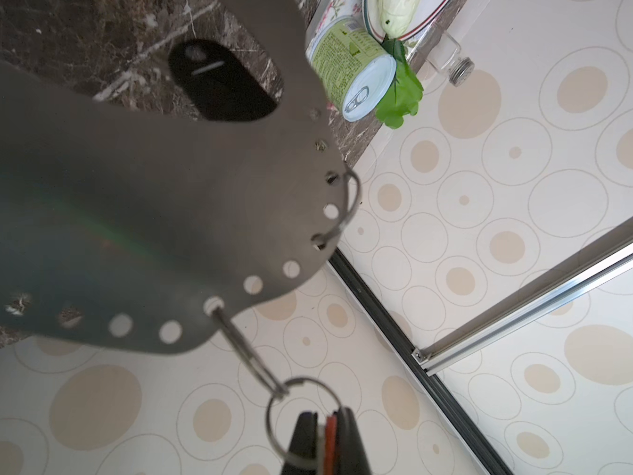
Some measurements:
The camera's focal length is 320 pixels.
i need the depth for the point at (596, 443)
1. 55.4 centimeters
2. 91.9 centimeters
1
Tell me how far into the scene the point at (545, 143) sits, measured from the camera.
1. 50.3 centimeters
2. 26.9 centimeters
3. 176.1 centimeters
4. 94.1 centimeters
1
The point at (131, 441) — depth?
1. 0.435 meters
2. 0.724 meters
1
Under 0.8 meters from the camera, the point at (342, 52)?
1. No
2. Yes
2
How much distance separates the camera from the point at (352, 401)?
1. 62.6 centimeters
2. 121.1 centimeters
1
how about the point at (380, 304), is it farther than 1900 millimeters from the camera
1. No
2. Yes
1
